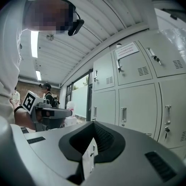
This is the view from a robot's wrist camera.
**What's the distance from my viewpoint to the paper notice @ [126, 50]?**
Depth: 39.4 cm.

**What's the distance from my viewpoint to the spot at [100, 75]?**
Depth: 60.9 cm.

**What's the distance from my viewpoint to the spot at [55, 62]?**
Depth: 195.5 cm.

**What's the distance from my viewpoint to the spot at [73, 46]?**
Depth: 136.7 cm.

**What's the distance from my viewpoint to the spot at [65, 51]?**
Depth: 148.6 cm.

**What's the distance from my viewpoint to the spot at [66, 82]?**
Depth: 352.5 cm.

